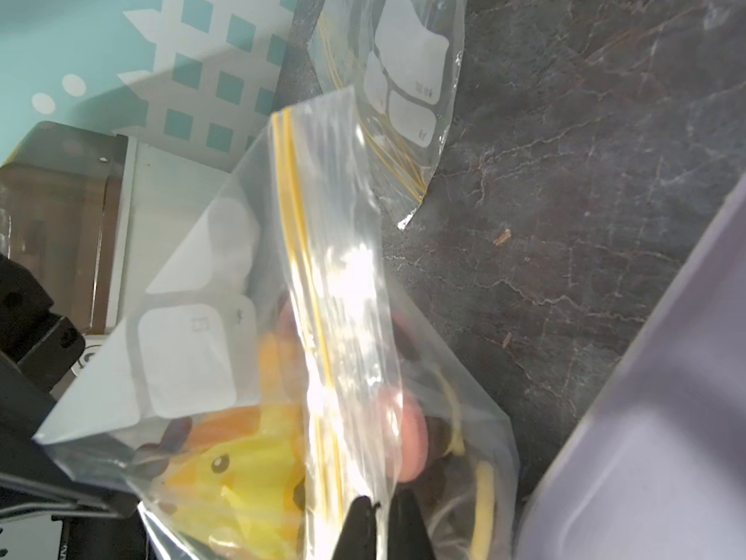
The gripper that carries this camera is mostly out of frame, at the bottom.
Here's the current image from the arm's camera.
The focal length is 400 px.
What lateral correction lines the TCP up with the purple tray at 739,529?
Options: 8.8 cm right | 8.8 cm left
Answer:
8.8 cm right
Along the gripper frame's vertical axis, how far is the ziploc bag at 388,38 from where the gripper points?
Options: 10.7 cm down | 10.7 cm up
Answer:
10.7 cm up
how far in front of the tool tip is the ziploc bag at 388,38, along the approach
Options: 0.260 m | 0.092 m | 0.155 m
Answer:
0.155 m
